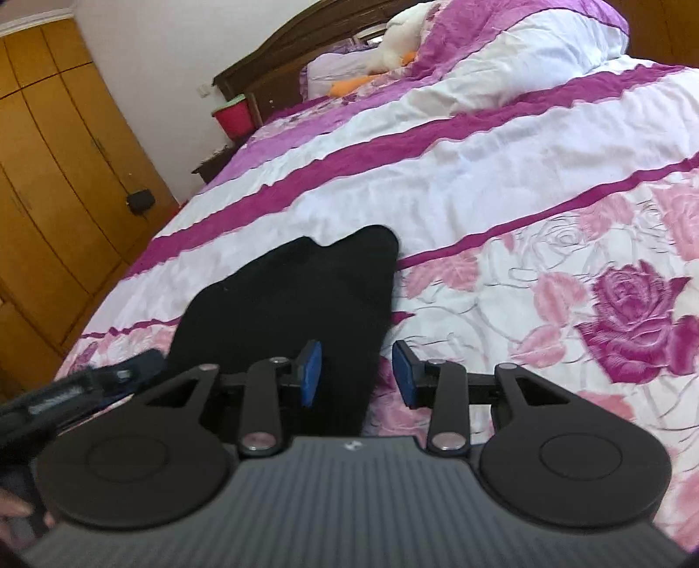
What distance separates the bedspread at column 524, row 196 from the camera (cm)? roughly 27.4 cm
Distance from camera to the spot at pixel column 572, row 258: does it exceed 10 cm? yes
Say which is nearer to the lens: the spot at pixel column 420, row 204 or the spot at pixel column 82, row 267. the spot at pixel column 420, row 204
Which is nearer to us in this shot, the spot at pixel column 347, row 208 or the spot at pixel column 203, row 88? the spot at pixel column 347, row 208
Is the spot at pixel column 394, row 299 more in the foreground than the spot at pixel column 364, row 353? no
